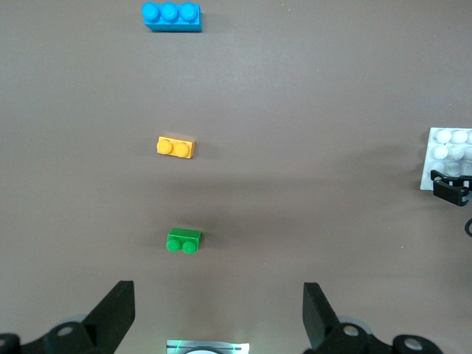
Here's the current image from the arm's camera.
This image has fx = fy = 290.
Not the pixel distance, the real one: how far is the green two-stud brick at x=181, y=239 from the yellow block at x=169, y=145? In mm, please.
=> 189mm
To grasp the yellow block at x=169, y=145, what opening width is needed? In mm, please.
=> 33mm
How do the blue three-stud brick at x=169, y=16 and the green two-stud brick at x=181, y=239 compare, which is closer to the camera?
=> the blue three-stud brick
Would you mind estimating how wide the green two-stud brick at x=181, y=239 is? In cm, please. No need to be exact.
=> 6cm
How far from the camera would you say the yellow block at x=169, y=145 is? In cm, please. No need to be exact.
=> 53cm
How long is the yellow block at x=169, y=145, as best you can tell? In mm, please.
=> 68mm
